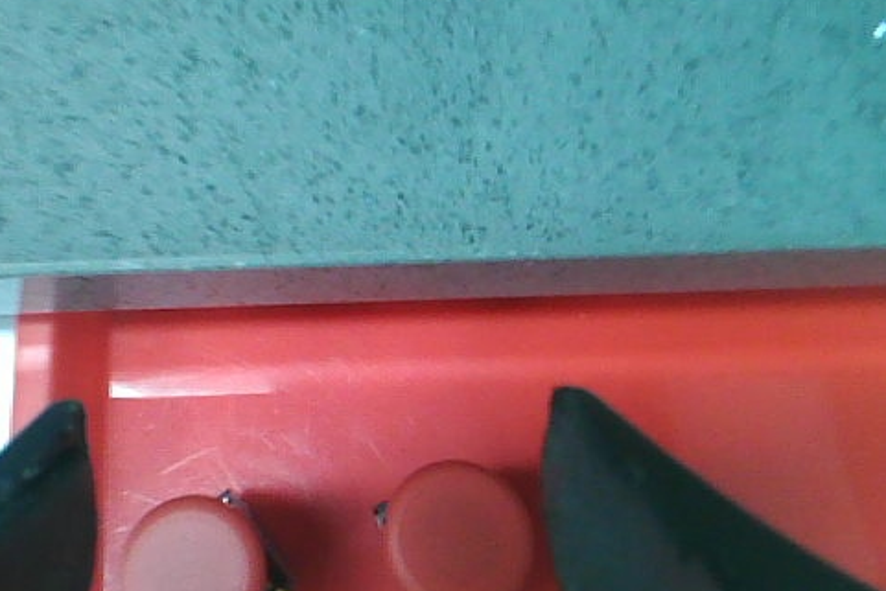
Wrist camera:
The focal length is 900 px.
Query: Suppose a robot drags the red tray at pixel 304,411 a little to the left. Relative to the image, is that toward the centre or away from the centre?
Result: away from the centre
Query: With pixel columns counted from the left edge, is the red button at pixel 194,558's column minus the centre column negative or positive?
Result: negative
